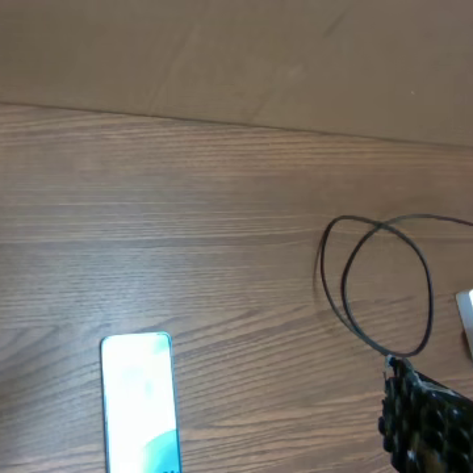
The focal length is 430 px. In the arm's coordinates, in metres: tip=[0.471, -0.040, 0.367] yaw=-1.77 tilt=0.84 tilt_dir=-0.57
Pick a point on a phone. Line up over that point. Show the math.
Phone: at (137, 354)
Where the gripper would land: (43, 375)
Error right in the image: about 0.093 m
Error up in the image: about 0.023 m
Image right, in the arm's axes = (cos(yaw), sin(yaw)) = (cos(-1.77), sin(-1.77)) = (-0.198, -0.980)
Image up, in the arm's axes = (-sin(yaw), cos(yaw)) = (0.980, -0.198)
Move = error right * image right + error up * image up = 0.093 * (-0.198, -0.980) + 0.023 * (0.980, -0.198) = (0.004, -0.096) m
Target = tip + move = (0.471, -0.040) + (0.004, -0.096) = (0.475, -0.136) m
Length of the move = sqrt(0.004^2 + (-0.096)^2) = 0.096 m
Lined up already (within 0.02 m)? 0.096 >= 0.02, so no
